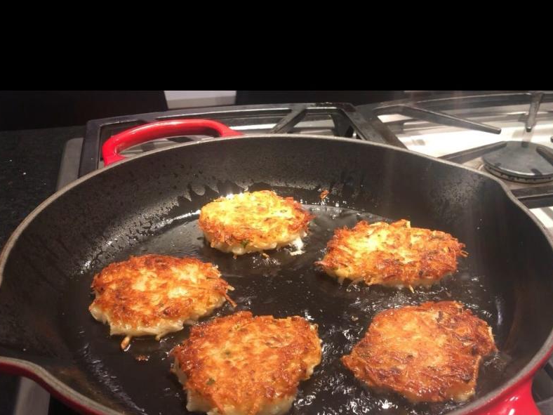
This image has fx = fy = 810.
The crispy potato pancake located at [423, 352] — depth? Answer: about 45.3 cm
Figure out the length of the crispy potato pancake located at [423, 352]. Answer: about 8.6 cm
